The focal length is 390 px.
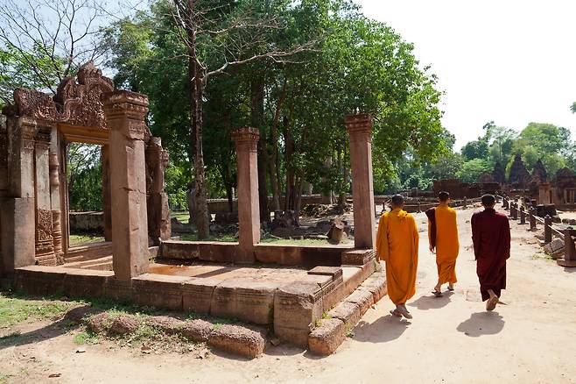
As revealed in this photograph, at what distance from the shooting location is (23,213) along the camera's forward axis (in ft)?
22.9

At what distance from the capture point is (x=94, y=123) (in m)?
8.51

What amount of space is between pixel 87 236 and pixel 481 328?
1221 centimetres

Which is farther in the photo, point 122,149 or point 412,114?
point 412,114

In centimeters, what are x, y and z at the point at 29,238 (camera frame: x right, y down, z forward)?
(-461, 82, 701)

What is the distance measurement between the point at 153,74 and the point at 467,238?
13.3 m

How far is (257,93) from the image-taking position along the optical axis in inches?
662

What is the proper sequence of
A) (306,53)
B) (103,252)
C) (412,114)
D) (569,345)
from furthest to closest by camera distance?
(412,114) > (306,53) > (103,252) > (569,345)

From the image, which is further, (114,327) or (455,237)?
(455,237)

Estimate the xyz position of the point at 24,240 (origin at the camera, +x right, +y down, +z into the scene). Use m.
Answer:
(-4.64, 0.85, 6.91)

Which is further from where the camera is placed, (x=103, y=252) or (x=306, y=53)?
(x=306, y=53)

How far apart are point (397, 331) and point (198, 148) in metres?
8.87

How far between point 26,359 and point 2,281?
3.70 meters

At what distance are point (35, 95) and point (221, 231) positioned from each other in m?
9.33

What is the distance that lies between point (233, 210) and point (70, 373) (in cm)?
1810

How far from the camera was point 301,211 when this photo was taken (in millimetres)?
25750

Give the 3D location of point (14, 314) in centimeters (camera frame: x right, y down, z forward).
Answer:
(-357, 160, 513)

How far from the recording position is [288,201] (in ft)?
59.2

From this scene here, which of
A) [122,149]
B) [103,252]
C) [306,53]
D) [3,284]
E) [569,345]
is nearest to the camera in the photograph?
[569,345]

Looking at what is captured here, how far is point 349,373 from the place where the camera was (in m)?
3.65

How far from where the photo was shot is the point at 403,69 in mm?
17797

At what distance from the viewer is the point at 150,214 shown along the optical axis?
31.5 ft

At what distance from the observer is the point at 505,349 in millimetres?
3930
